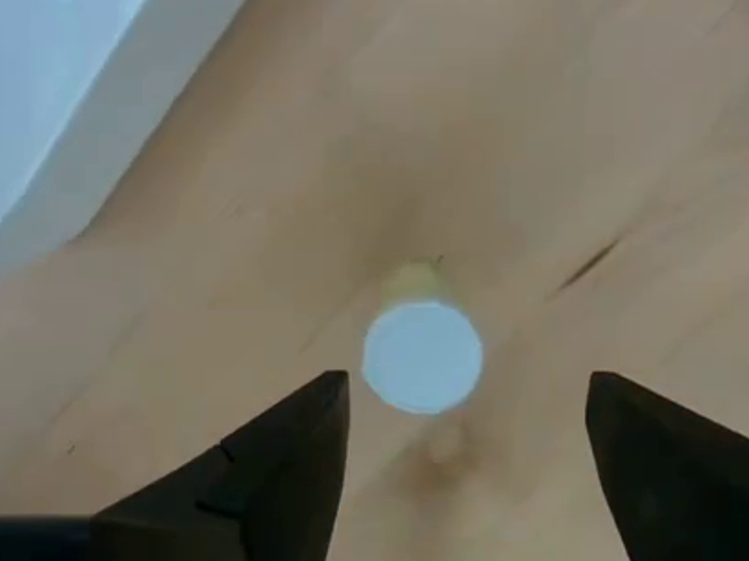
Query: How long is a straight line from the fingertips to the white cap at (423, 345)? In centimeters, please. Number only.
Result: 2.2
